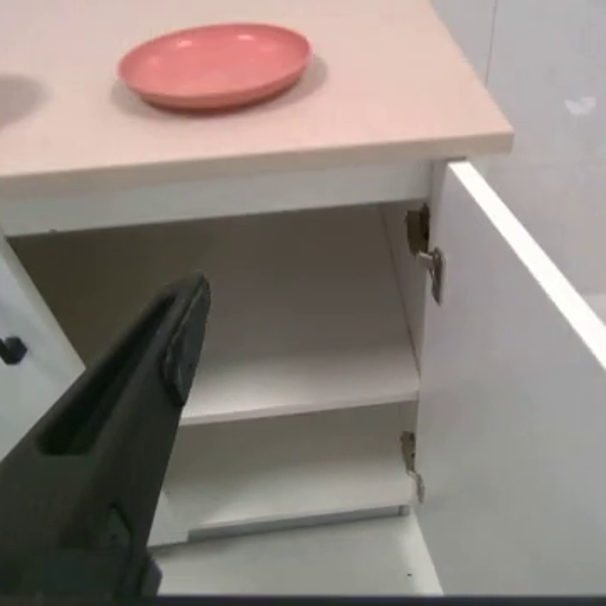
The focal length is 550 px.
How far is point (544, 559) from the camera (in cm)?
42.1
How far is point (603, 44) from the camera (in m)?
0.980
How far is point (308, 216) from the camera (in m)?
0.903
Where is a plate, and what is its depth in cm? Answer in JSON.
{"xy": [214, 64], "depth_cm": 51.2}
